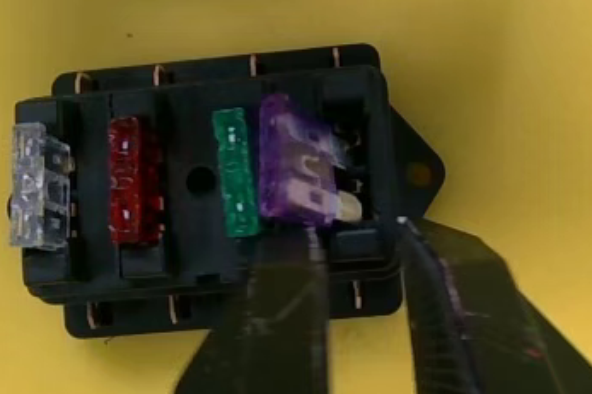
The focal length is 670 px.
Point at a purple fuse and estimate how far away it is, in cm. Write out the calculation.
Pixel: (299, 147)
Edge pixels: (310, 118), (310, 224)
Size in pixels = 224 - 118 = 106 px
Physical size ≈ 1.8 cm
Depth = focal length * physical size / size in pixels = 670 * 1.8 / 106 = 11.4 cm
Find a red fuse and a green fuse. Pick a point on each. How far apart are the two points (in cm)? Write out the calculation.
Red fuse: pixel (137, 205), depth ≈ 11.0 cm
Green fuse: pixel (231, 130), depth ≈ 11.0 cm
Difference across the image ≈ 2.0 cm
Depth difference = 11.0 - 11.0 = 0.0 cm
Straight-line distance = sqrt(difference across the image^2 + depth difference^2) = sqrt(2.0^2 + 0.0^2) = 2.0 cm
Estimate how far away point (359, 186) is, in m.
0.12
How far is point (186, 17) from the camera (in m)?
0.13
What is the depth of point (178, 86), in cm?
11.9
